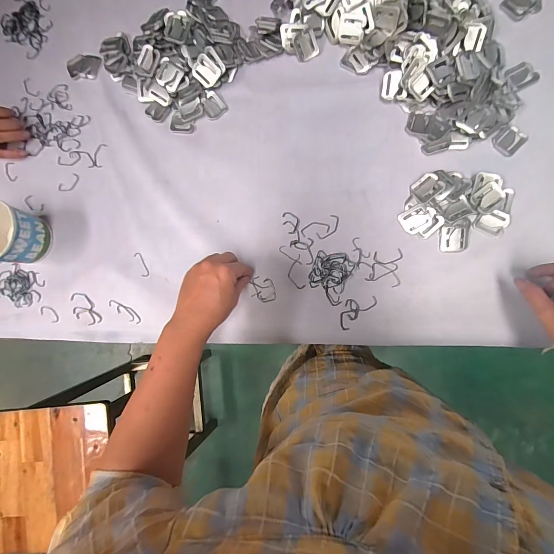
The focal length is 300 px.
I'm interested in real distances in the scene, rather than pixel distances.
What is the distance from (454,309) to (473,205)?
0.15 m

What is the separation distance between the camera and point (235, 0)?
497 millimetres

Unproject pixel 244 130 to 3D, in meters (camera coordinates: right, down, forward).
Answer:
(-0.051, -0.231, 0.479)

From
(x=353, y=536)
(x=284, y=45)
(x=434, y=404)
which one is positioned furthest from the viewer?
(x=284, y=45)

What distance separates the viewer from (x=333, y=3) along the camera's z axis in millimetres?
443

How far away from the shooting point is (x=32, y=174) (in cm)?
52.6

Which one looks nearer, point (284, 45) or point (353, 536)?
point (353, 536)

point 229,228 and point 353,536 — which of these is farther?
point 229,228

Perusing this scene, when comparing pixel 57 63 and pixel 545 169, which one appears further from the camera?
pixel 57 63

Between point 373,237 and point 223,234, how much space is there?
229mm

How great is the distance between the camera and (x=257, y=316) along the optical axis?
45.7 centimetres

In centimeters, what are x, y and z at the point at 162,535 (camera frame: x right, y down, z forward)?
(-6.5, 14.6, 17.1)

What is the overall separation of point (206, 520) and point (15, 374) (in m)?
1.60

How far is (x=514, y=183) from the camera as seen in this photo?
0.42m

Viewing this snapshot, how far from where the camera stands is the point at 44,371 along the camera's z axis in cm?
129.8

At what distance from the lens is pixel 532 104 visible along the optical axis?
42.5 cm

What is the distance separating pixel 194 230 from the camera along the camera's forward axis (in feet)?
1.58

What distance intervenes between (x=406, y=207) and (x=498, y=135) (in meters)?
0.16

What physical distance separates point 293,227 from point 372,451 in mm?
321

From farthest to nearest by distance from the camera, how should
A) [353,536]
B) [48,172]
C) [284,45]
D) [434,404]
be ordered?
[48,172] → [284,45] → [434,404] → [353,536]

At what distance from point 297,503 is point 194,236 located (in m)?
0.39

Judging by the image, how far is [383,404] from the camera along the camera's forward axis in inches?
12.41

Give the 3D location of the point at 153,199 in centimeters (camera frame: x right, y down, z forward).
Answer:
(-20.2, -12.7, 49.5)
